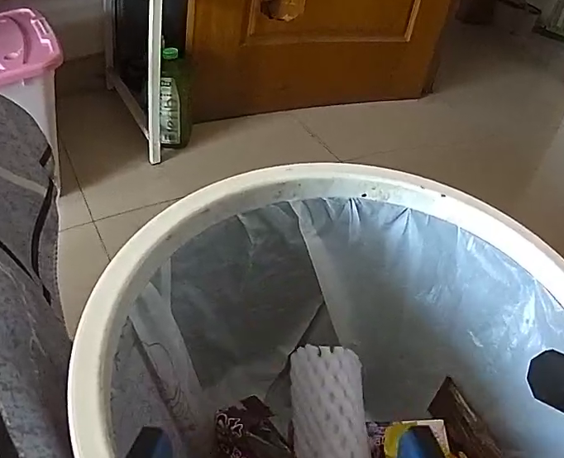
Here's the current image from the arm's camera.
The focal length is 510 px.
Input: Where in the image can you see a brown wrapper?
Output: <480, 447>
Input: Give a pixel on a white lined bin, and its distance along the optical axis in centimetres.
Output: <123, 300>, 18.5 centimeters
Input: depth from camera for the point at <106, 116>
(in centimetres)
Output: approx. 121.6 centimeters
